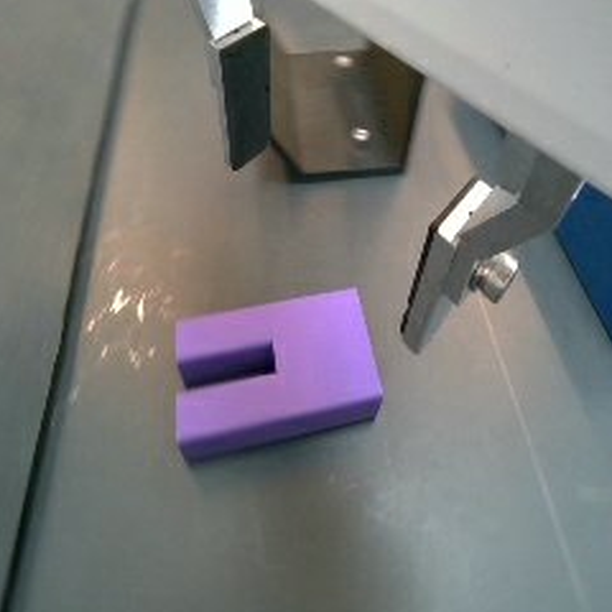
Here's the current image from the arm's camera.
Which one is deeper in the image, point (x=136, y=141) or point (x=595, y=554)?
Answer:
point (x=136, y=141)
Guess how far point (x=82, y=312) is from the lens. Report lengths in cm. Leave out the unit.
Answer:
23.6
Tell me the distance from the camera to point (x=460, y=452). Report lengths in cm. Leave out the unit.
Answer:
20.6
How far off is point (x=263, y=100) from whoever took this picture, in cm? Leave out the unit.
Answer:
15.4
